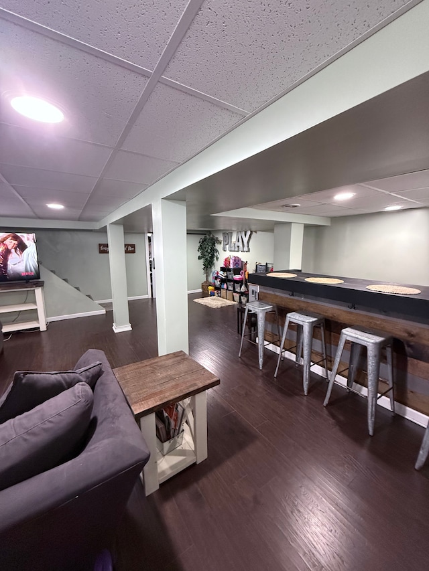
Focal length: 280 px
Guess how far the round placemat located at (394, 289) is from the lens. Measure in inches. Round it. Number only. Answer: 86
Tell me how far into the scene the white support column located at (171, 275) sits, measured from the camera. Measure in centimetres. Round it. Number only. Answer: 234
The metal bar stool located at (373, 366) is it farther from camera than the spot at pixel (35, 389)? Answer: Yes.
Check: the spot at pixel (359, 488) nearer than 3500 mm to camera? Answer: Yes.
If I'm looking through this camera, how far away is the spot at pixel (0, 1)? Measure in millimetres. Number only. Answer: 847
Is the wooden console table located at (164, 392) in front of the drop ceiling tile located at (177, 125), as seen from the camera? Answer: No.
